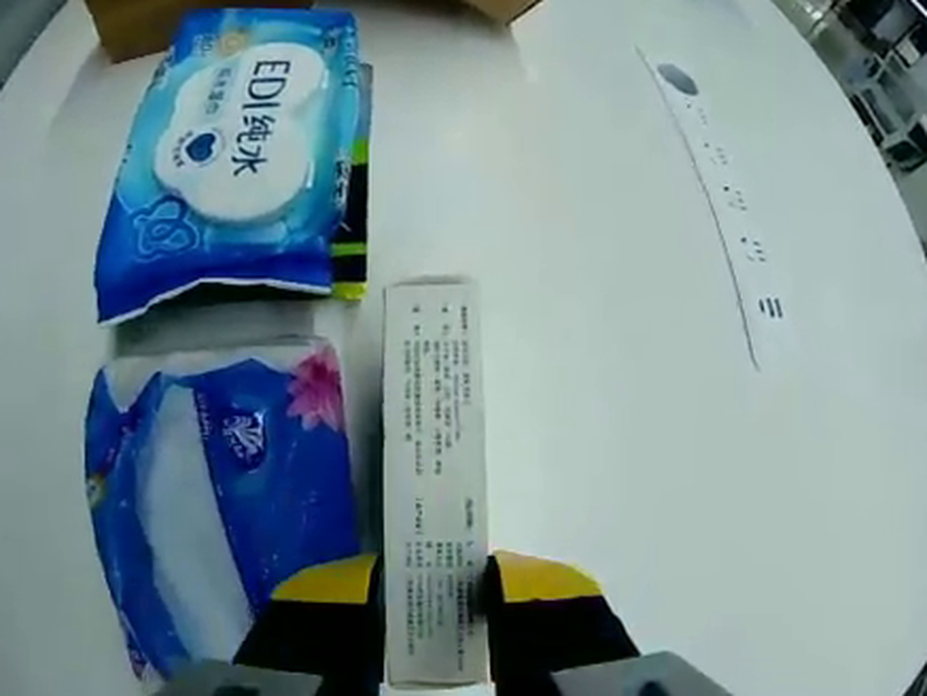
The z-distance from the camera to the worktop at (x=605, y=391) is 20 centimetres.
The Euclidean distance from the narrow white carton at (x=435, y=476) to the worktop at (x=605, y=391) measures 11 centimetres.
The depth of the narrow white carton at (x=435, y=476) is 12 centimetres.
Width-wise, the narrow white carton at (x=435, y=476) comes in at 3 centimetres.
